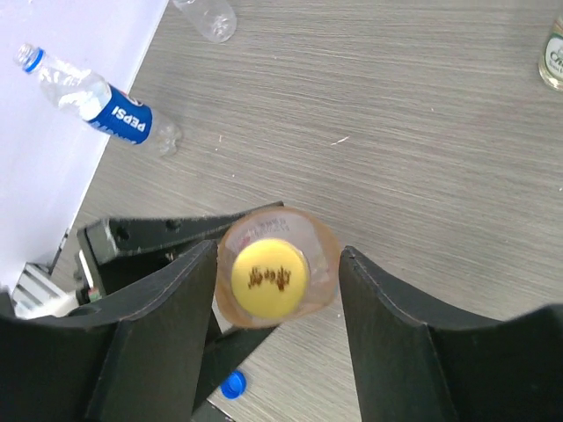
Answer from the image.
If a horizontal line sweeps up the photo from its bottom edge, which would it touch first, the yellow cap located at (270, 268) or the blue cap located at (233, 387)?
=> the blue cap
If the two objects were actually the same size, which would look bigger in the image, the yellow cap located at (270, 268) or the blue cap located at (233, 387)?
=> the yellow cap
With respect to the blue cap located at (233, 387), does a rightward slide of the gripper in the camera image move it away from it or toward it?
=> away from it
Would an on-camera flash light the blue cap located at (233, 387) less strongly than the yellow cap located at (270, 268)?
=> yes
